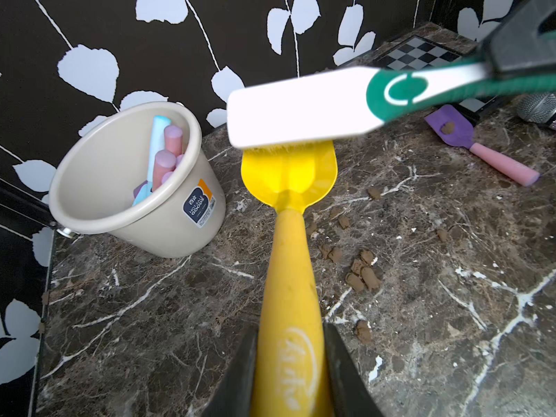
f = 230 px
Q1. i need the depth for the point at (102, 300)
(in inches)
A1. 17.0 inches

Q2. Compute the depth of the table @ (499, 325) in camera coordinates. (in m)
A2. 0.294 meters

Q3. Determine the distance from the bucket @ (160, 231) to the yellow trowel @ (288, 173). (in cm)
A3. 24.0 centimeters

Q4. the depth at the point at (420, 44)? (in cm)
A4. 56.4 centimeters

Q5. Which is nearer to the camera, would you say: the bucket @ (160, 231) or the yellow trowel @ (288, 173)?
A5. the yellow trowel

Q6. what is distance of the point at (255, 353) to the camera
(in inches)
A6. 2.9 inches

